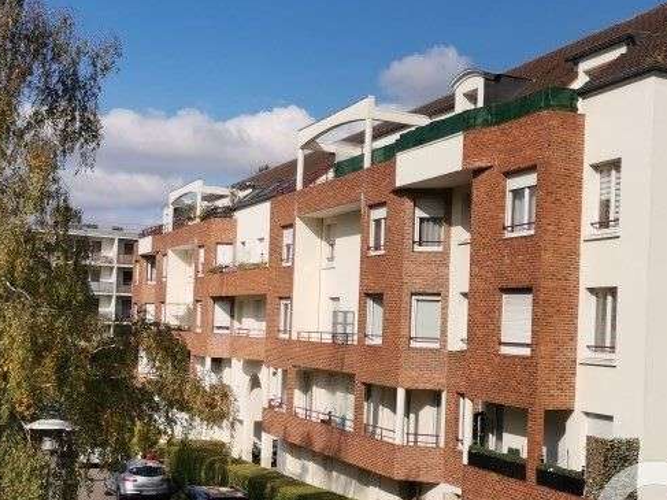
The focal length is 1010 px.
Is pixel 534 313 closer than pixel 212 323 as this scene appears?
Yes

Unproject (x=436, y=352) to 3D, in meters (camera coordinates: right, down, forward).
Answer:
(2.35, 2.35, 23.01)

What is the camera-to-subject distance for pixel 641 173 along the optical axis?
16.6 metres

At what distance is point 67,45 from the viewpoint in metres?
17.9

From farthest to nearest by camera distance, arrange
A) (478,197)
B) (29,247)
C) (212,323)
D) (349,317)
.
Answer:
(212,323) > (349,317) > (478,197) > (29,247)

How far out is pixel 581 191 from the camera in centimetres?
1813

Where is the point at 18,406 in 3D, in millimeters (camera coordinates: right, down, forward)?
(-4925, 2443, 16028)

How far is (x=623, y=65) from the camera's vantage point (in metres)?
17.7

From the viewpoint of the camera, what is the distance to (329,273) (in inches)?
1226

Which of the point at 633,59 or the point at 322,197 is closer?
the point at 633,59

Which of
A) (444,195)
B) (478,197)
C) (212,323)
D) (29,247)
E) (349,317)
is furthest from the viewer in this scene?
(212,323)

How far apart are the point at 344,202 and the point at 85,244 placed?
11.2 m

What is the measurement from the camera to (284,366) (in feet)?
103

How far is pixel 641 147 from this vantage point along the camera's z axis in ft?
54.8

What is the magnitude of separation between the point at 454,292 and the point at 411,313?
3.97ft

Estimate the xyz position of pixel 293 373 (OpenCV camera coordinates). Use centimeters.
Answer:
(-122, 383, 3146)

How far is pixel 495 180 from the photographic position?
65.1ft

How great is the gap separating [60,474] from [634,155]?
437 inches

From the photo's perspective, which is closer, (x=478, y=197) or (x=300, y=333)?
(x=478, y=197)

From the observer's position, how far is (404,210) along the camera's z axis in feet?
79.1

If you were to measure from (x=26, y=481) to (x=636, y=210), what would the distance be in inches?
430

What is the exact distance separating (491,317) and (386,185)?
6.44m

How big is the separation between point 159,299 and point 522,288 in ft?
111
